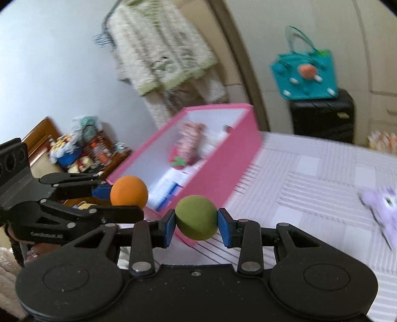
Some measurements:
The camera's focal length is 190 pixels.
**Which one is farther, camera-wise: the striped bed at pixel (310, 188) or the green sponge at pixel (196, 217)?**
striped bed

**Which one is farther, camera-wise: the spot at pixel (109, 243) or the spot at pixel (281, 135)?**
spot at pixel (281, 135)

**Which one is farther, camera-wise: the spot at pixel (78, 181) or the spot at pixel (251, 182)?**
spot at pixel (251, 182)

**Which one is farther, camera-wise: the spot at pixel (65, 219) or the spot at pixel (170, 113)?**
spot at pixel (170, 113)

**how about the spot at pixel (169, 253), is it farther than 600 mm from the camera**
No

